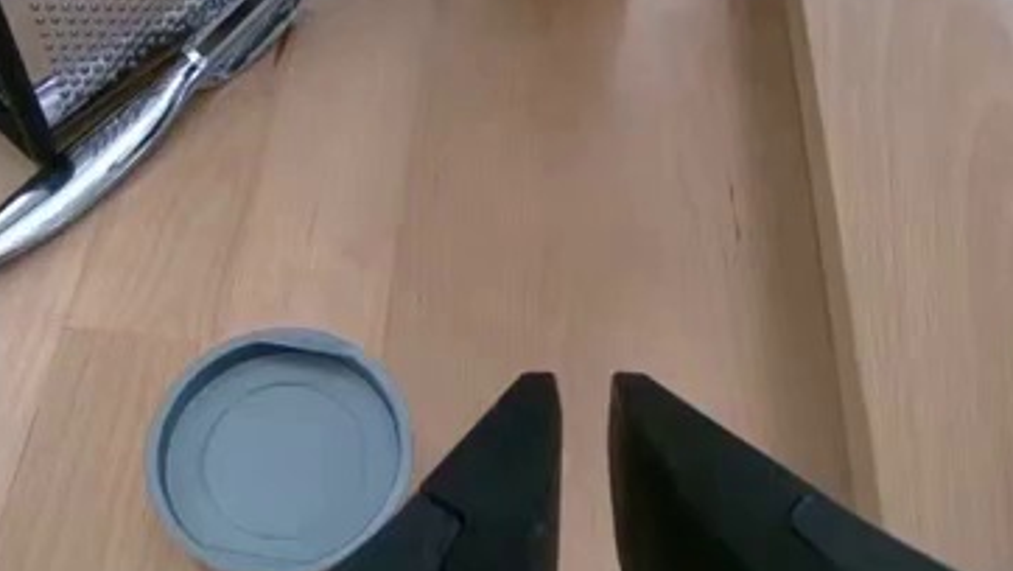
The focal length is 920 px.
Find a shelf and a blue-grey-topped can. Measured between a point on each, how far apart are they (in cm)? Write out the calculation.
Shelf: pixel (1003, 197), depth ≈ 26.8 cm
Blue-grey-topped can: pixel (275, 457), depth ≈ 22.9 cm
Offset across the image ≈ 21.6 cm
Depth offset = 26.8 - 22.9 = 3.9 cm
Straight-line distance = √(offset across the image² + depth offset²) = √(21.6² + 3.9²) = 21.9 cm
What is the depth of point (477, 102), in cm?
33.0
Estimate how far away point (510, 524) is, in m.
0.07
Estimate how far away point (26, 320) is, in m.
0.27
